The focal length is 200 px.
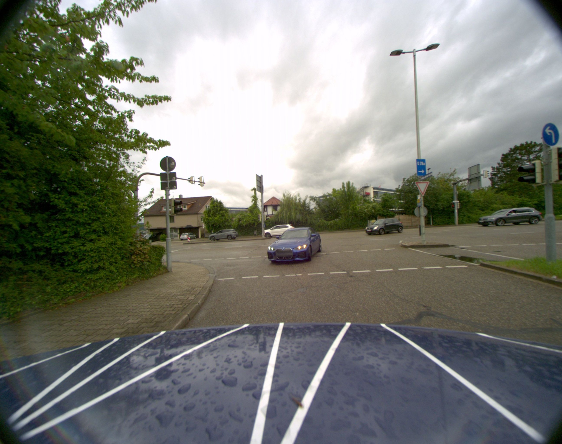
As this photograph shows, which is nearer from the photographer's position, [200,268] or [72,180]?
[72,180]

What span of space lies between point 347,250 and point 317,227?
2243 cm

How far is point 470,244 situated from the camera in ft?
36.8

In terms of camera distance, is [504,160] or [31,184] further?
[504,160]

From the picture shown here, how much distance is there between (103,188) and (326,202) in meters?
35.2

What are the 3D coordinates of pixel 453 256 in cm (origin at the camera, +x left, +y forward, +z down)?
(-724, 834, 138)

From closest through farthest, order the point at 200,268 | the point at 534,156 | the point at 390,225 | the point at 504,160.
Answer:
the point at 200,268 → the point at 390,225 → the point at 534,156 → the point at 504,160

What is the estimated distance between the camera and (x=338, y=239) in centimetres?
1888

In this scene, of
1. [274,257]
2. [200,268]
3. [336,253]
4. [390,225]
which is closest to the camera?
[274,257]

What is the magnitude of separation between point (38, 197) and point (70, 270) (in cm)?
154

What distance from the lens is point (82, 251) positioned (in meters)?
4.27

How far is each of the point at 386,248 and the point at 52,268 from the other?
13221 mm

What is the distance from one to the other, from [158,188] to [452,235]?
20.7m

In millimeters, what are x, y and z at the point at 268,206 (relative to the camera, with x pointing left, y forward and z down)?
(2965, 42471, -3802)

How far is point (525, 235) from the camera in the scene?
13.6 m

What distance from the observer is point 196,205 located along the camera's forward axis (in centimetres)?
4579

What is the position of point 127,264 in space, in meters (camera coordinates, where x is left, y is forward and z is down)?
(4.63, 5.92, 1.22)

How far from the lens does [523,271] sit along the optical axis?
5140 mm

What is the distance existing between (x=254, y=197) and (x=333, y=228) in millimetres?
15196

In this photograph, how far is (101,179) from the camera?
199 inches

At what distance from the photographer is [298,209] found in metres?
34.9

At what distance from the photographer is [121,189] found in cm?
536

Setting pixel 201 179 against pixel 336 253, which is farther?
pixel 201 179
